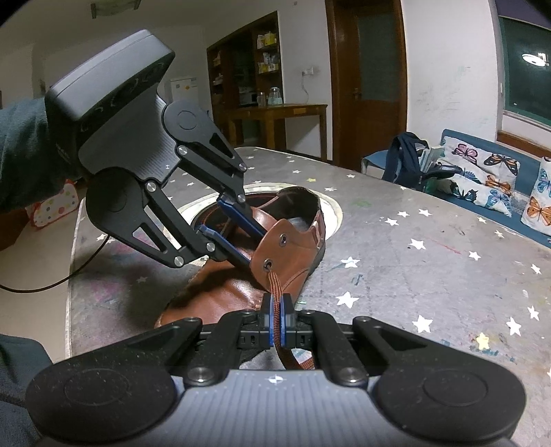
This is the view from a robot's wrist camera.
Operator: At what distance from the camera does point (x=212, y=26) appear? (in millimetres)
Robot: about 3312 mm
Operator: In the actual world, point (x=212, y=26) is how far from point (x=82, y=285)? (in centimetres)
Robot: about 498.8 cm
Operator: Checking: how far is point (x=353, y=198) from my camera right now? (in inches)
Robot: about 19.6 in
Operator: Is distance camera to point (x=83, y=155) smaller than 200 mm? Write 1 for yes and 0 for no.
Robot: 1
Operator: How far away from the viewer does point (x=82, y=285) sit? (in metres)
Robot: about 0.305 m
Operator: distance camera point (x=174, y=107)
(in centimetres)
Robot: about 17.6 cm
